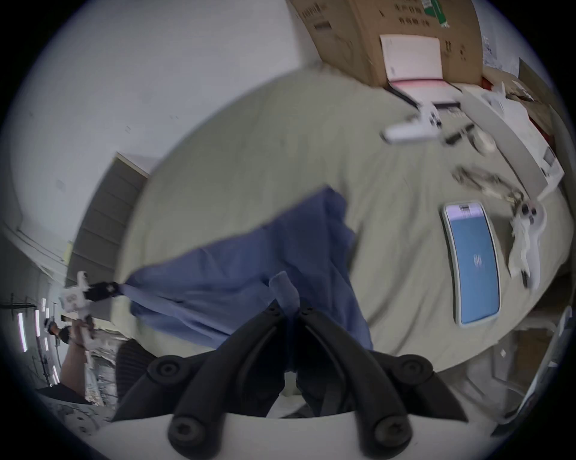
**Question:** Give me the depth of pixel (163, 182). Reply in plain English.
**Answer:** The image puts pixel (163, 182) at a depth of 70.0 cm.

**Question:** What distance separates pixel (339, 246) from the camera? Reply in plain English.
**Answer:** From the viewpoint of this photo, pixel (339, 246) is 21.0 cm away.

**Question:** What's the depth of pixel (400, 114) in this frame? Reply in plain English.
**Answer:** Pixel (400, 114) has a depth from the camera of 25.4 cm.

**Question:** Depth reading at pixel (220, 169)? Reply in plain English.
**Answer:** Pixel (220, 169) has a depth from the camera of 43.1 cm.

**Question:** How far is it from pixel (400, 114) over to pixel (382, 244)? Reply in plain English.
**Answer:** From pixel (400, 114) to pixel (382, 244) it is 29.7 cm.

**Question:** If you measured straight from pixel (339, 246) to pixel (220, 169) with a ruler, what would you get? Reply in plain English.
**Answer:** distance from pixel (339, 246) to pixel (220, 169) is roughly 38.7 cm

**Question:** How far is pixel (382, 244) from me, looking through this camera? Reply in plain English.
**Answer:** From where the picture was taken, pixel (382, 244) is about 19.3 cm away.

